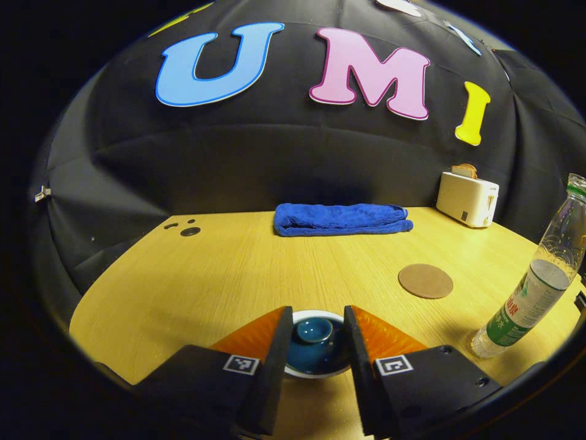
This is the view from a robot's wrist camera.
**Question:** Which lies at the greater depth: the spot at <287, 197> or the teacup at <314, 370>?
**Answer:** the spot at <287, 197>

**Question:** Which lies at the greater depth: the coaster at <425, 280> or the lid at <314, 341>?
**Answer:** the coaster

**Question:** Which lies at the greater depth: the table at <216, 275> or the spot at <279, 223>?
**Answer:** the spot at <279, 223>

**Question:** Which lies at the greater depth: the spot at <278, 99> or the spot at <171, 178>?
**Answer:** the spot at <171, 178>

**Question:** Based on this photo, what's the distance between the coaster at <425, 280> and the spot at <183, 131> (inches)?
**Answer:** 25.3 inches

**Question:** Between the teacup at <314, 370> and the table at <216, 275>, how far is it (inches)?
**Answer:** 10.1 inches

